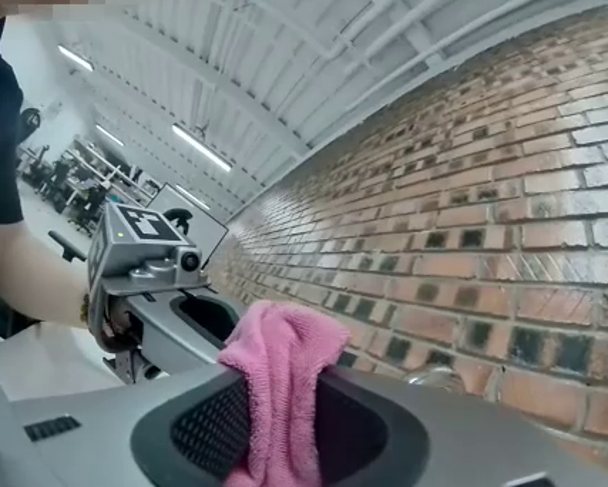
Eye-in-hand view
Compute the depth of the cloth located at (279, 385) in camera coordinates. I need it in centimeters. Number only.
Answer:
8.8
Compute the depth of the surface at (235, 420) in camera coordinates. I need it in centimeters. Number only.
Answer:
7.2
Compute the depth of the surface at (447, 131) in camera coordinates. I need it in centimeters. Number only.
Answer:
61.0
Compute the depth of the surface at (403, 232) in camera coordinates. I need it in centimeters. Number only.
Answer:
51.9
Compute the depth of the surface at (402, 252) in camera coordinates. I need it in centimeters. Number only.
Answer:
48.5
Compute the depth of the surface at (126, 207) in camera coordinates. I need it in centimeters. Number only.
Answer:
16.5
